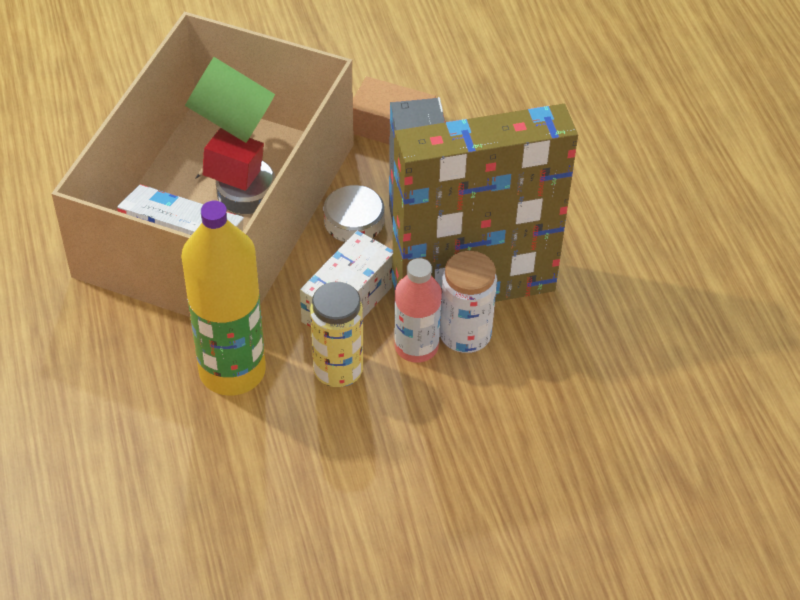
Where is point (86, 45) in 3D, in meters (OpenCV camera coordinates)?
(-0.488, -0.396, 2.438)

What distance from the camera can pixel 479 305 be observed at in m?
1.995

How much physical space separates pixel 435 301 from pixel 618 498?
1.100 ft

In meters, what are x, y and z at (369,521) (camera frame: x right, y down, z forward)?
(-0.037, 0.271, 1.916)

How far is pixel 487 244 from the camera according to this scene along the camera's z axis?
2.030 m

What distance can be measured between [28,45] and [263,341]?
73.2 cm

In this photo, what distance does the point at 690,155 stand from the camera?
230.9 centimetres

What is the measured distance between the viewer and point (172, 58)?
2234 millimetres

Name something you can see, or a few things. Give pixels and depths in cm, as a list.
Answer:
- box (486,195): 195.4 cm
- bottle (417,313): 198.4 cm

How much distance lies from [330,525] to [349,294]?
0.285 meters

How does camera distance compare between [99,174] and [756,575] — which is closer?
[756,575]

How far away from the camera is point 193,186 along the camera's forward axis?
7.389 feet

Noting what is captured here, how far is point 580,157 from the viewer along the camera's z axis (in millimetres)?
2303

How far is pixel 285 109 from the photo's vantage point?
7.554ft

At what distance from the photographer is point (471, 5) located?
2.508 metres

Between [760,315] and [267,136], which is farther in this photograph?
[267,136]

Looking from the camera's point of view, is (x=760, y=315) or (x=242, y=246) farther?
(x=760, y=315)

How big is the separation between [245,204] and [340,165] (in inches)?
6.54
